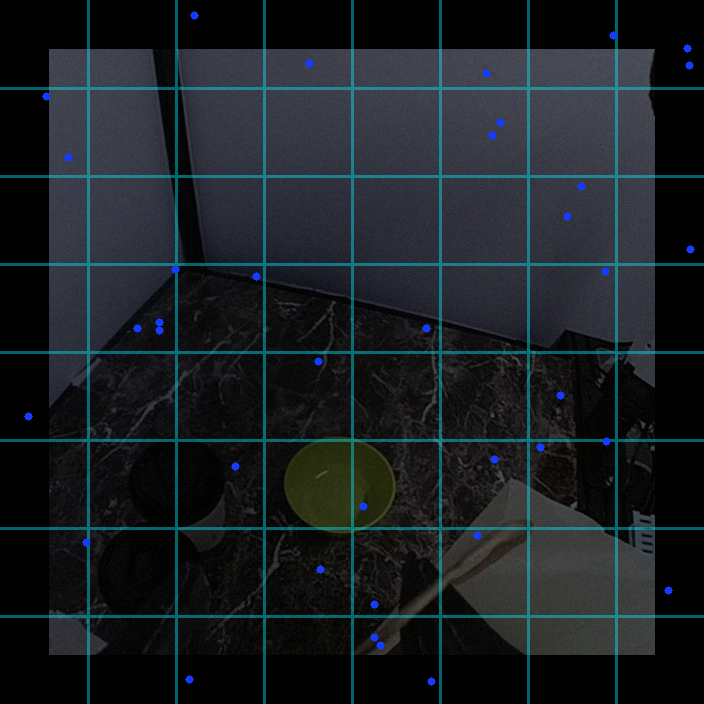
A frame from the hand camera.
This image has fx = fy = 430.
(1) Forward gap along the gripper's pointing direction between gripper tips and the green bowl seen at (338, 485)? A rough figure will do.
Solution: 0.30 m
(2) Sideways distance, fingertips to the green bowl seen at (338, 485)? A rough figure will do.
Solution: Right 0.05 m
